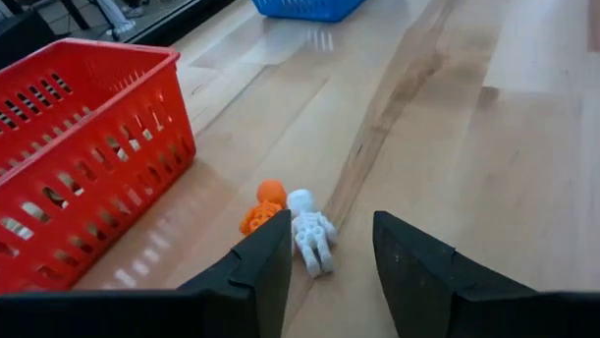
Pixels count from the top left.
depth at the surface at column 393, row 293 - 3.4 in
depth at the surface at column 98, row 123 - 4.7 in
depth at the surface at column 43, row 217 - 4.7 in
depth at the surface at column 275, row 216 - 3.9 in
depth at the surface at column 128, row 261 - 5.5 in
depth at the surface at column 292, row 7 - 10.6 in
